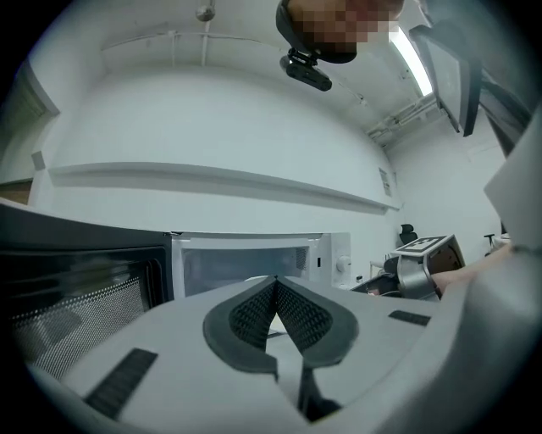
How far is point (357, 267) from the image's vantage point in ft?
4.600

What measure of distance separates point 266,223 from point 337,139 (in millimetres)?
1459

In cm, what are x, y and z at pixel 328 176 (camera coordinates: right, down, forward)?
(56.8, -40.0, 121.8)

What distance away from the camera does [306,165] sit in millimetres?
1128

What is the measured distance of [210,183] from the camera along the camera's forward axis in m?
0.920

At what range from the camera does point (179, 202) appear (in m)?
0.813

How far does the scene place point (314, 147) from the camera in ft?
4.006

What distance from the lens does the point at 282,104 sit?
1170mm

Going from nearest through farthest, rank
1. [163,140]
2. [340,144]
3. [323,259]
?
1. [323,259]
2. [163,140]
3. [340,144]

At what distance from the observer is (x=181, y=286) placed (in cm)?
19.2

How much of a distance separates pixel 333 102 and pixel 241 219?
224.7 cm

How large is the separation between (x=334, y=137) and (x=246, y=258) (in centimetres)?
176.6

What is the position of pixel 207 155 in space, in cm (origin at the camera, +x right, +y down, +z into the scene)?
(-46.1, -43.0, 80.5)

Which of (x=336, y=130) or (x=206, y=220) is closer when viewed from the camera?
(x=206, y=220)

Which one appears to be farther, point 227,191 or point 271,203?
point 271,203

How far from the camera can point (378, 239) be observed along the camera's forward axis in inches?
66.53

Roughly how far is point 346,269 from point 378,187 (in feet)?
7.020
